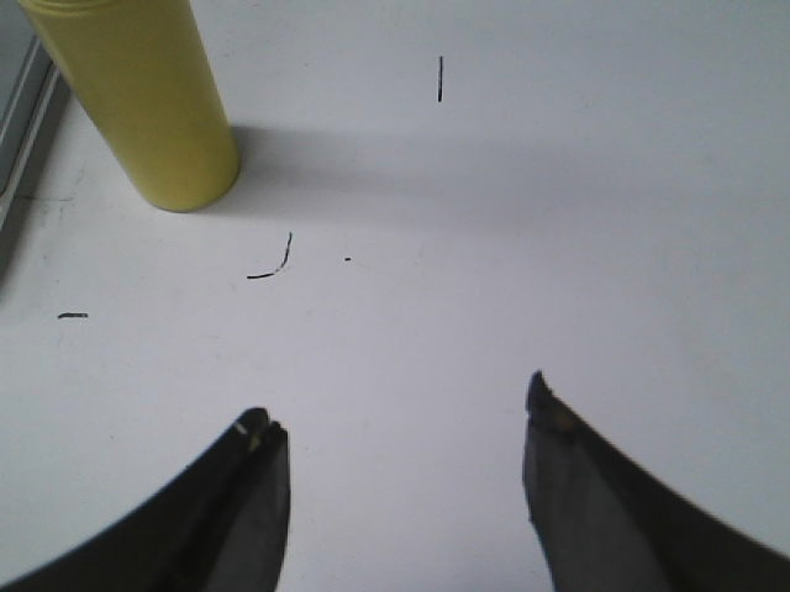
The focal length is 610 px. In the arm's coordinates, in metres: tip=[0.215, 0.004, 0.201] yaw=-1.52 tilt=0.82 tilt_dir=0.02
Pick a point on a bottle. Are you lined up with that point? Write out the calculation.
Bottle: pixel (130, 56)
Where the gripper would land if lowered vertically: (393, 531)
Gap right in the picture ~ -0.106 m
Gap up in the picture ~ 0.172 m
Picture right, in the arm's axes = (cos(yaw), sin(yaw)) = (cos(-1.52), sin(-1.52)) = (0.051, -0.999)
Picture up, in the arm's axes = (-sin(yaw), cos(yaw)) = (0.999, 0.051)
Move = gap right * picture right + gap up * picture up = -0.106 * (0.051, -0.999) + 0.172 * (0.999, 0.051) = (0.166, 0.115) m
New position = tip + move = (0.215, 0.004) + (0.166, 0.115) = (0.381, 0.119) m
Length of the move = sqrt(0.166**2 + 0.115**2) = 0.202 m
Lined up (within 0.02 m)? 0.202 >= 0.02, so no
